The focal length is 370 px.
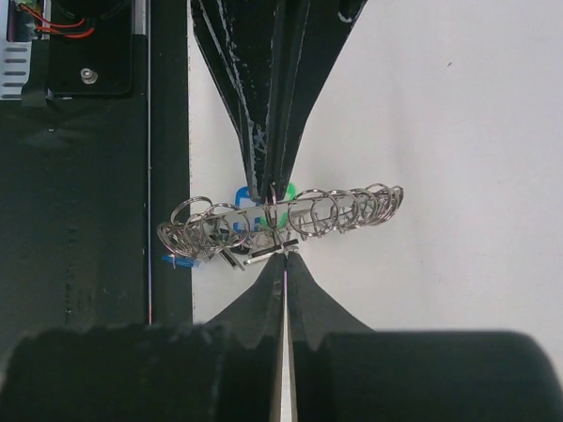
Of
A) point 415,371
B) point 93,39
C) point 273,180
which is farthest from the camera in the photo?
point 93,39

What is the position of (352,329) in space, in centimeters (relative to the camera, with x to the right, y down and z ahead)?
(1.5, 2.5, 7.7)

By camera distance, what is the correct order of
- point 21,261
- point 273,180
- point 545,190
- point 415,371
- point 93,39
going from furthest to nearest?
point 545,190
point 93,39
point 21,261
point 273,180
point 415,371

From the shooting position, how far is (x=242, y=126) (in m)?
0.14

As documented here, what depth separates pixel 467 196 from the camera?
0.36 metres

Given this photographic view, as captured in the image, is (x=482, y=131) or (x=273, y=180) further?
(x=482, y=131)

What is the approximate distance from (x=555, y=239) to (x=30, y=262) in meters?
0.48

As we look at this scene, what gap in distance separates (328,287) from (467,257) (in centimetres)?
14.0

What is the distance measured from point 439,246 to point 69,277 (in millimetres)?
327

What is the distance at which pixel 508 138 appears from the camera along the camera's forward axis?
14.86 inches

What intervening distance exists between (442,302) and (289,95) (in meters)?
0.29

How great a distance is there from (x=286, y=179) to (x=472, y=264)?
0.28m

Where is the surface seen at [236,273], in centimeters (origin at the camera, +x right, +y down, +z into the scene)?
(-3.9, 5.4, 31.9)

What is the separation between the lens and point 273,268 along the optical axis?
12.8 centimetres

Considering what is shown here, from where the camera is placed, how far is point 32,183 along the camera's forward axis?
308mm

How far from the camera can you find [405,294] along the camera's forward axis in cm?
33.1

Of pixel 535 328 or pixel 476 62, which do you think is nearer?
pixel 535 328

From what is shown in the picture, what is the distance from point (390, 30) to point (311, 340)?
0.40 metres

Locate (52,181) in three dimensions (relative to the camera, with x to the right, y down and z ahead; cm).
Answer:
(-19.3, -2.4, 31.0)

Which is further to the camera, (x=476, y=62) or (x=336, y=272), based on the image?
(x=476, y=62)

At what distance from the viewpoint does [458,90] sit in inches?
15.04

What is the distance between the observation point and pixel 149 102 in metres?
0.34

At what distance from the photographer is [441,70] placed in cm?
38.5
